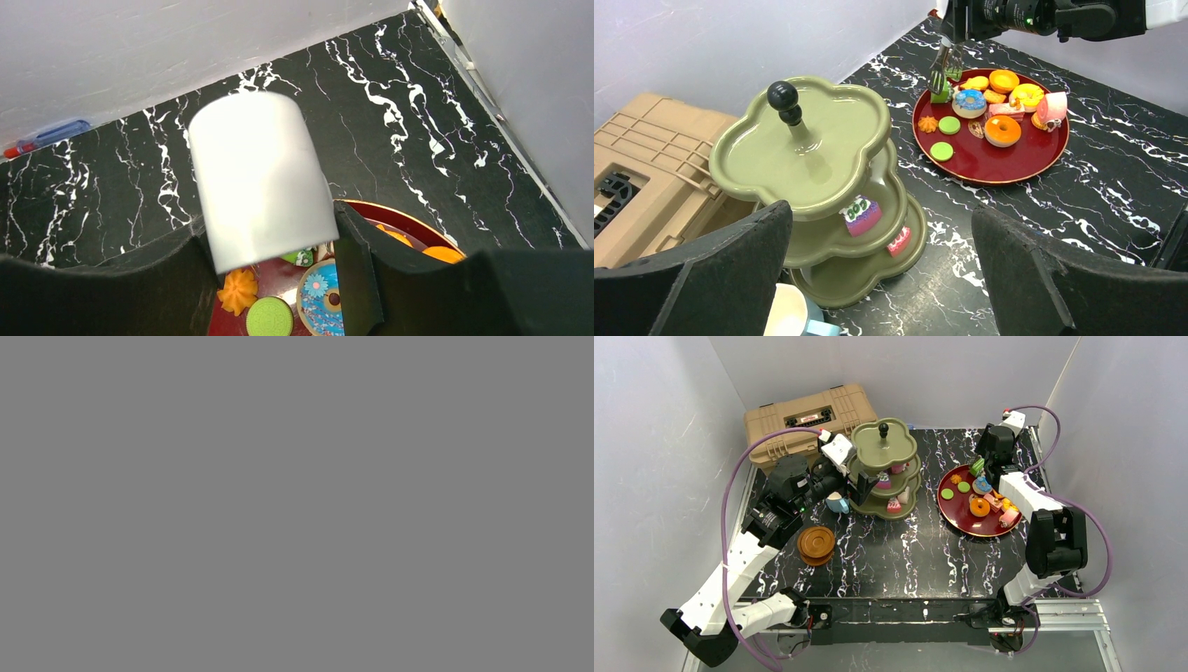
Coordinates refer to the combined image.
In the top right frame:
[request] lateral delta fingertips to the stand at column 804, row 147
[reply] 8.8 cm left
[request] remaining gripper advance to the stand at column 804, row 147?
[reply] 15.5 cm
